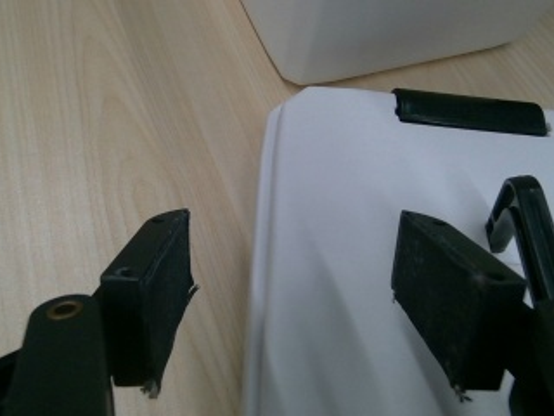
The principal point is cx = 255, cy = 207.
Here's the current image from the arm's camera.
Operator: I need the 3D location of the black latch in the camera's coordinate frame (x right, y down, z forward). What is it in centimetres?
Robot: (9.4, -4.3, 16.3)
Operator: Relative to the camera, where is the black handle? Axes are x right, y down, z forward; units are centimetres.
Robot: (7.4, 0.5, 10.1)
